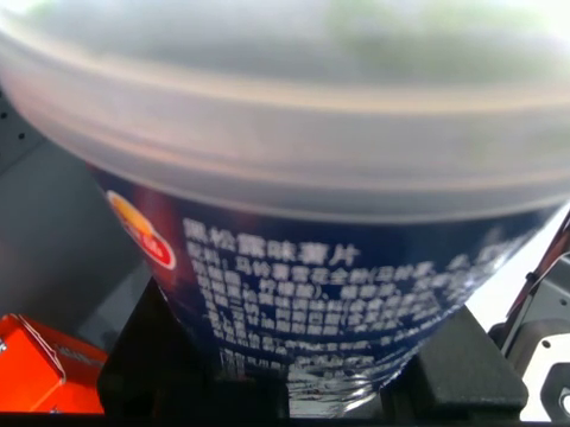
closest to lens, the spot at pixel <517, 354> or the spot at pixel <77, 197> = the spot at pixel <77, 197>
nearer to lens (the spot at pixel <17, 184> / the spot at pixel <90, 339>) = the spot at pixel <90, 339>
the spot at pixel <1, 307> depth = 244 mm
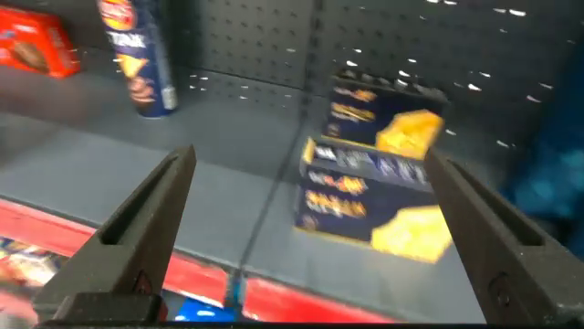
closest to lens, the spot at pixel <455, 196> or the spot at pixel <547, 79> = the spot at pixel <455, 196>
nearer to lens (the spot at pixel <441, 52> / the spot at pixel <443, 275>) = the spot at pixel <443, 275>
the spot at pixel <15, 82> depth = 520 mm
